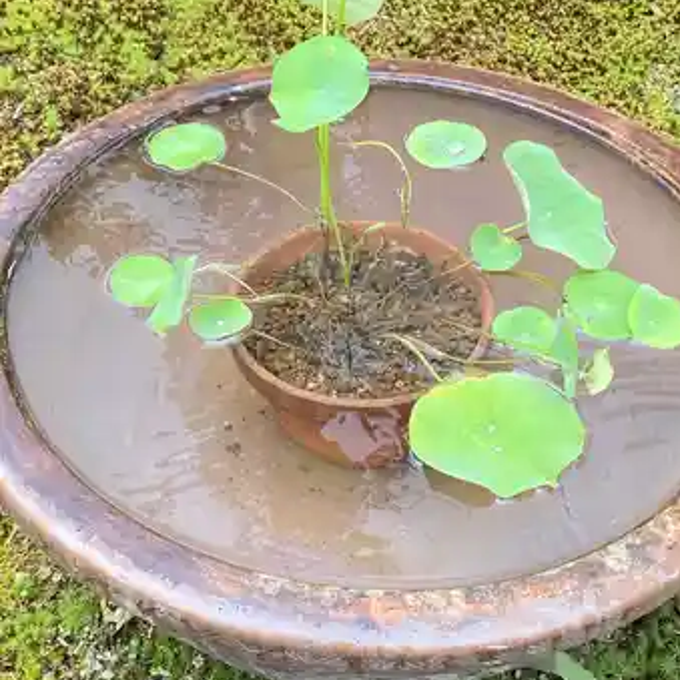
the terracotta pot at (352, 412) span across (m)	0.17
the pot rim at (348, 400) width across (m)	0.18
approx. length of the round green leaf at (498, 432) (m)	0.11
